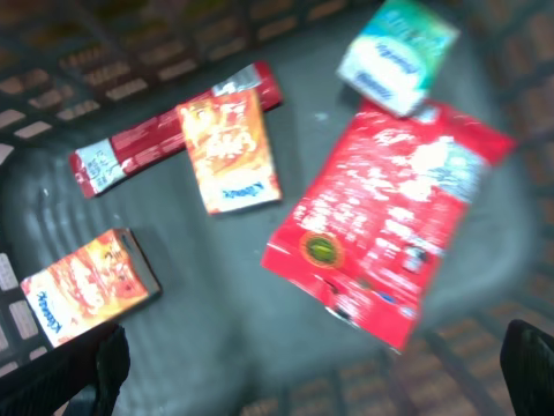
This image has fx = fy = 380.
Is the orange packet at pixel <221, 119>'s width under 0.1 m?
yep

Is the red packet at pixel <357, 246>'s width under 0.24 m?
yep

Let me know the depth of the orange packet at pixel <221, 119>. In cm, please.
I'd say 23.9 cm.

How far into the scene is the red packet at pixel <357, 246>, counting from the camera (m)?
The camera is 0.251 m from the red packet at pixel <357, 246>.

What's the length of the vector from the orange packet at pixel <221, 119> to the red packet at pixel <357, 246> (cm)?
Looks like 12.1 cm.

